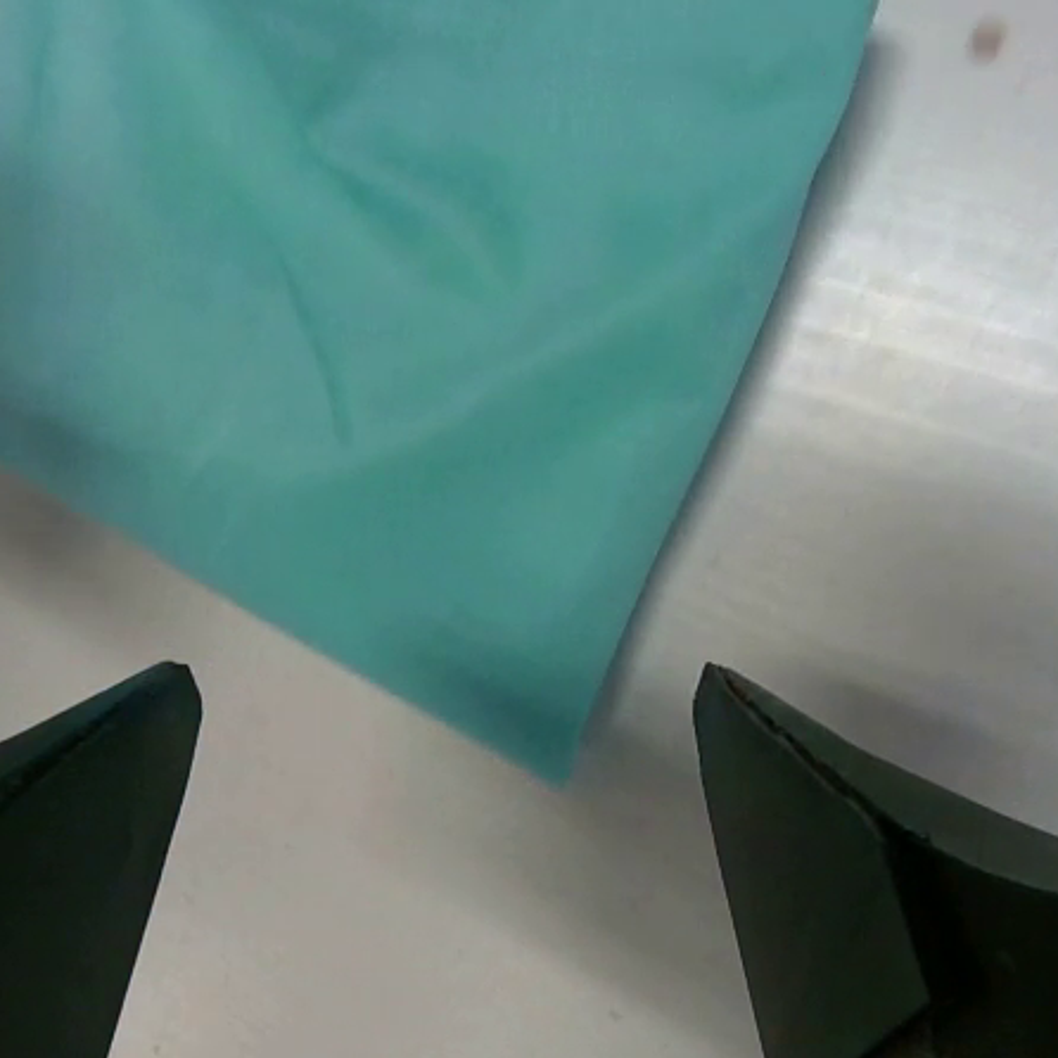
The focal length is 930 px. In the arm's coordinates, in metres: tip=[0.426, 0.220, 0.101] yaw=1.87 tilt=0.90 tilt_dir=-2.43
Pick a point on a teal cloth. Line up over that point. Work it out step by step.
Teal cloth: at (366, 302)
Going straight down, the gripper lands at: (614, 627)
Gap right in the image ≈ -0.063 m
Gap up in the image ≈ 0.080 m
Image right, in the arm's axes = (cos(yaw), sin(yaw)) = (cos(1.87), sin(1.87)) = (-0.295, 0.956)
Image up, in the arm's axes = (-sin(yaw), cos(yaw)) = (-0.956, -0.295)
Move = gap right * image right + gap up * image up = -0.063 * (-0.295, 0.956) + 0.080 * (-0.956, -0.295) = (-0.058, -0.084) m
Target = tip + move = (0.426, 0.220) + (-0.058, -0.084) = (0.368, 0.136) m
Distance to move = sqrt((-0.058)^2 + (-0.084)^2) = 0.102 m
Lined up before the move (within 0.02 m)? 0.102 >= 0.02, so no
